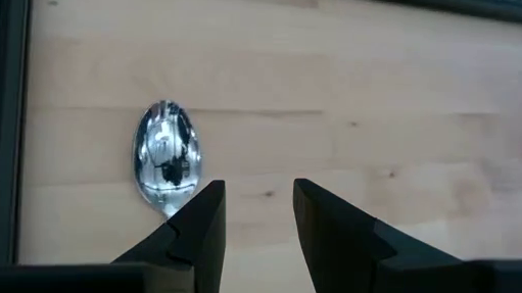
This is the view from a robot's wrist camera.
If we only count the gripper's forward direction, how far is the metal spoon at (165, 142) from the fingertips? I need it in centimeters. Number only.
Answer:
9.4
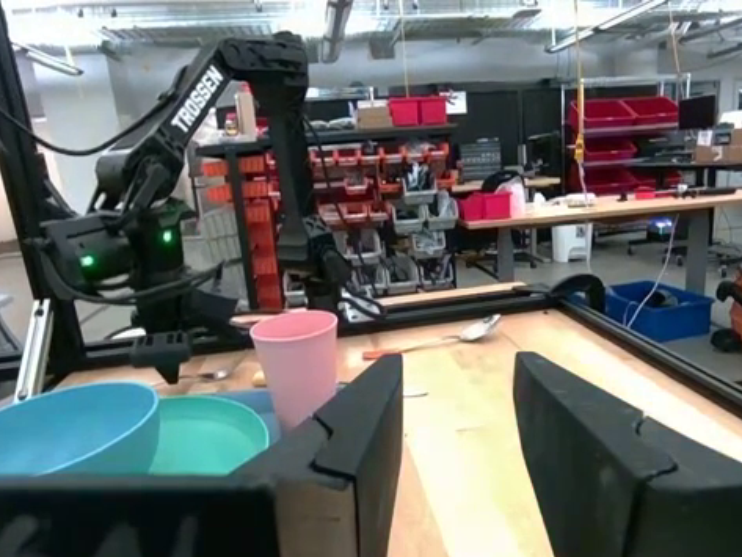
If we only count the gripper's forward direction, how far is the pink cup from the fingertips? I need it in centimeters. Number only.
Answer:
30.8
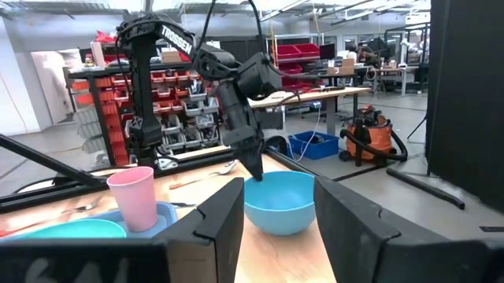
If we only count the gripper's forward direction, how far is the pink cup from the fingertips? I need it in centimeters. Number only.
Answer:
28.8
